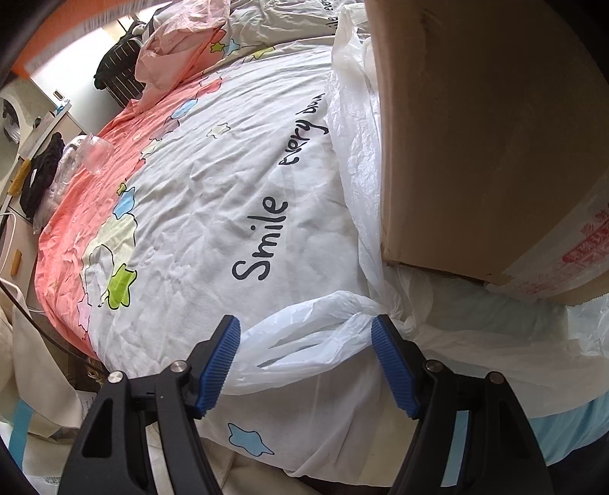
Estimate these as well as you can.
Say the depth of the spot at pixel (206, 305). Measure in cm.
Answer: about 16.2 centimeters
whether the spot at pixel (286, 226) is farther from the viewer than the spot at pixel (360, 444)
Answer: yes
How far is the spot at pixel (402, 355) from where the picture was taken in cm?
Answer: about 7.9 centimeters
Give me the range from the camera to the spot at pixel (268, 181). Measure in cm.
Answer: about 18.5 centimeters
